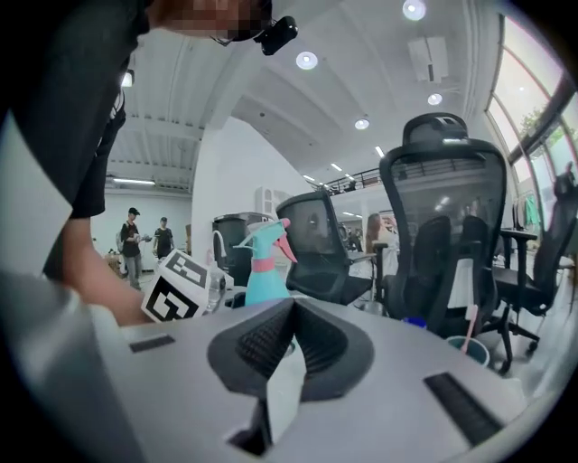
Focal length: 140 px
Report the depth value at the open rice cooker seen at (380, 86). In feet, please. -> Not visible.
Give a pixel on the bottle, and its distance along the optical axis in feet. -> (265, 269), 0.6 ft
